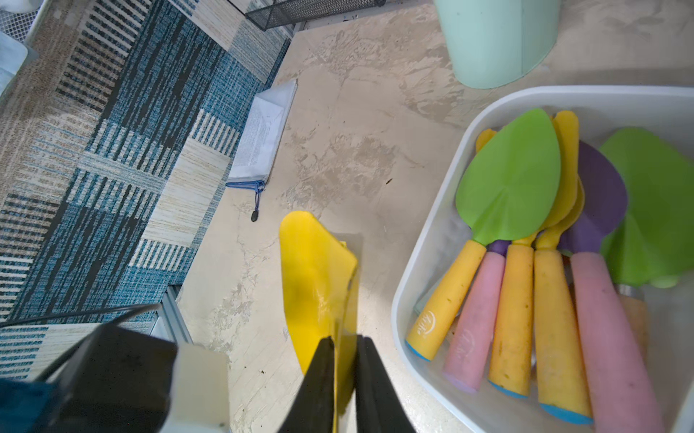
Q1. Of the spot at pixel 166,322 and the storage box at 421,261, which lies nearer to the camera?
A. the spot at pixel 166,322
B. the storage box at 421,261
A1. B

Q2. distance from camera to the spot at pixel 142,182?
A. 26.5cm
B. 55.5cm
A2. B

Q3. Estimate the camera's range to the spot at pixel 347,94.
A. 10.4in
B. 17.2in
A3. B

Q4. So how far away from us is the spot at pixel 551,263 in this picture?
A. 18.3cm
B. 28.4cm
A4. A

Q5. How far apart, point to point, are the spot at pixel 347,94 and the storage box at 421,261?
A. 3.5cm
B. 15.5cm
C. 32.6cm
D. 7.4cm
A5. C

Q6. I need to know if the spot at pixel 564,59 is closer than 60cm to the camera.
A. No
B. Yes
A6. B

